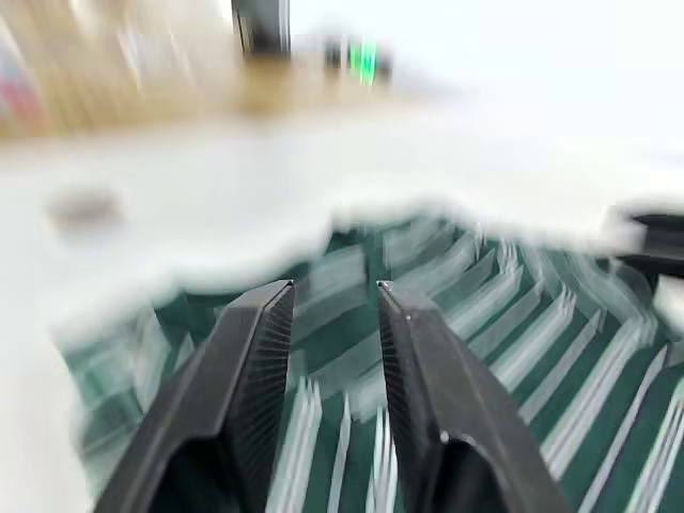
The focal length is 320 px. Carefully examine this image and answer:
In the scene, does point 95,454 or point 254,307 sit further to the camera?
point 95,454

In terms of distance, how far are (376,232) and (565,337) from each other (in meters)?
0.15

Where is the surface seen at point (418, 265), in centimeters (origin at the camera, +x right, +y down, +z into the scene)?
(5.6, -0.7, 24.4)

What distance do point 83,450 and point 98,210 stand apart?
0.19 m

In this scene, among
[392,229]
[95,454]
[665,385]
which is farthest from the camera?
[392,229]

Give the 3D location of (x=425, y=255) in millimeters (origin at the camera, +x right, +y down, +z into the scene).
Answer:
(64, -14, 253)

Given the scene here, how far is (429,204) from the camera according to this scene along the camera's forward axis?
31.5 cm

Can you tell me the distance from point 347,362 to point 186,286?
0.11 metres

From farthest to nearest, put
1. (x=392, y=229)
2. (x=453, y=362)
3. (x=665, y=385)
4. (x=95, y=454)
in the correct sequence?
(x=392, y=229) → (x=665, y=385) → (x=95, y=454) → (x=453, y=362)

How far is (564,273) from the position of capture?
0.852 feet

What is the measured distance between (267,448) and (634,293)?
30.4 centimetres

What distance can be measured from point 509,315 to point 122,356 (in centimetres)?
22.7

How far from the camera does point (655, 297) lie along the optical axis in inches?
9.58

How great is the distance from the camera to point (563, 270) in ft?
0.86

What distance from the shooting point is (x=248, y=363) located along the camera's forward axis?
6.0 cm

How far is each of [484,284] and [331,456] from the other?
0.16 m

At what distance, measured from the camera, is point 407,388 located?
0.06m

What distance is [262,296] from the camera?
0.261 ft

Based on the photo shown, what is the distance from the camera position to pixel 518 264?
0.26 meters

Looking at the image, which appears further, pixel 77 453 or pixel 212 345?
pixel 77 453

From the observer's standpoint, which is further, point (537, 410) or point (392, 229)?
point (392, 229)

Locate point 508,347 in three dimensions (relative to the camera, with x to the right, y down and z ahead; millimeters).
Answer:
(99, 45, 197)

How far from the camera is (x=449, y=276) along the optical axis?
9.40 inches
